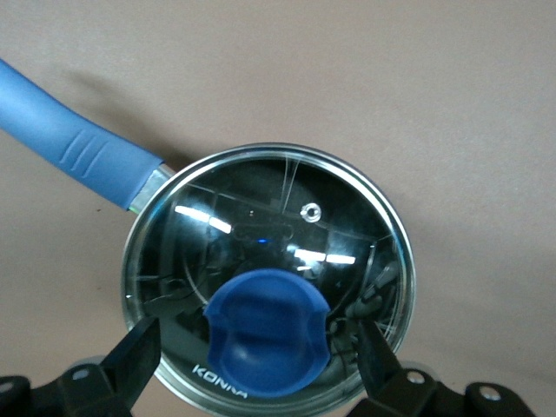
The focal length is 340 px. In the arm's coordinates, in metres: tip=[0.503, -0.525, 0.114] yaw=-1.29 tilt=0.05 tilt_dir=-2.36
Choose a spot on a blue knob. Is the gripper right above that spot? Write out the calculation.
Blue knob: pixel (266, 329)
Going straight down, the gripper lands at: (259, 339)
Gap right in the picture ≈ 0.004 m
Gap up in the picture ≈ 0.010 m
Picture right, in the arm's axes = (cos(yaw), sin(yaw)) = (cos(-1.29), sin(-1.29)) = (0.277, -0.961)
Picture up, in the arm's axes = (-sin(yaw), cos(yaw)) = (0.961, 0.277)
Move = gap right × picture right + gap up × picture up = 0.004 × (0.277, -0.961) + 0.010 × (0.961, 0.277) = (0.011, -0.001) m
Goal = tip + move = (0.503, -0.525) + (0.011, -0.001) = (0.514, -0.526) m
Length of the move = √(0.011² + (-0.001)²) = 0.011 m
Lined up (within 0.02 m)? 0.011 < 0.02, so yes
